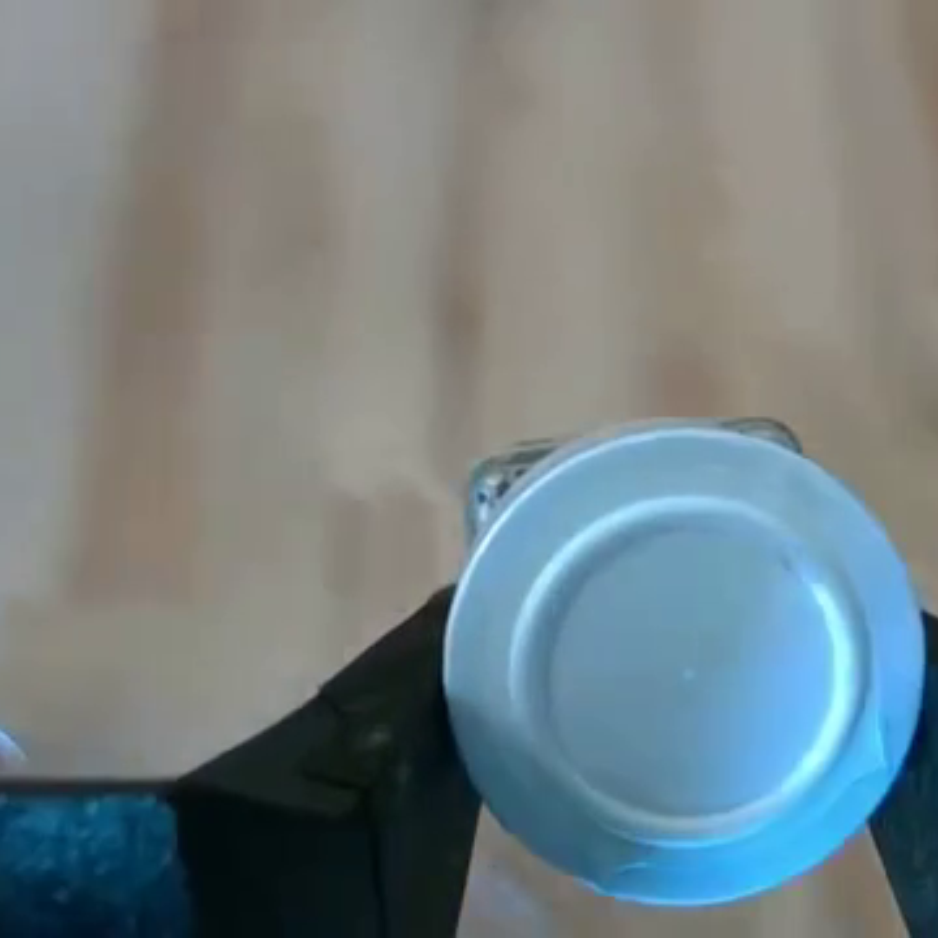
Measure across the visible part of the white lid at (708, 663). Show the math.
True size ≈ 4.5 cm
Endpoints: (441, 663), (926, 663)
Size in pixels = 926 - 441 = 485 px
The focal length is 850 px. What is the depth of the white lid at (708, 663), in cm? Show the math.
Depth = focal length · true size / size in pixels = 850 · 4.5 / 485 = 7.9 cm
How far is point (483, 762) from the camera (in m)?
0.08
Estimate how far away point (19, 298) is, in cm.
26.4
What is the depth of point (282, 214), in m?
0.28
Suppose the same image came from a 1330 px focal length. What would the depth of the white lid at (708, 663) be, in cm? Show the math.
Depth = focal length · true size / size in pixels = 1330 · 4.5 / 485 = 12.3 cm
